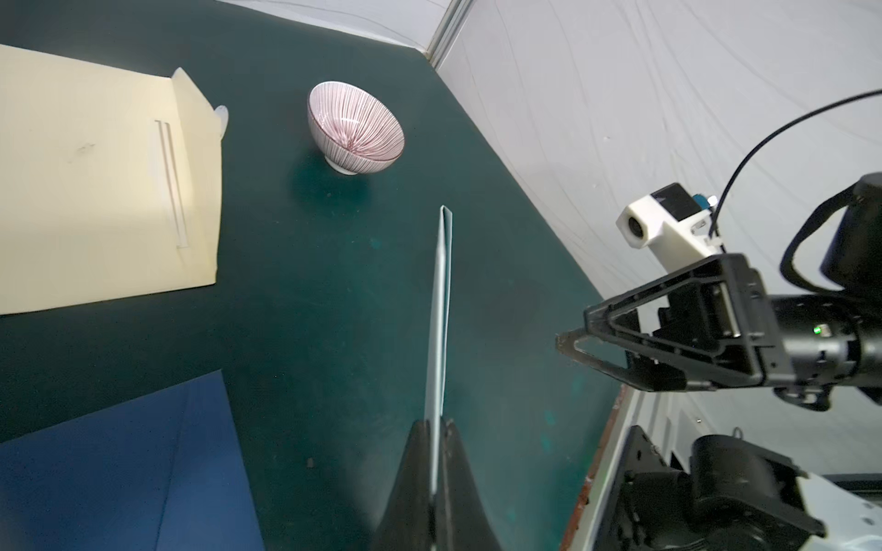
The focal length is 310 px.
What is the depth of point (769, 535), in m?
0.256
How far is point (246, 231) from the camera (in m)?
0.277
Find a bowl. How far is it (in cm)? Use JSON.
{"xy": [356, 131], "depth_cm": 39.2}
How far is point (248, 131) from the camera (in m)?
0.331
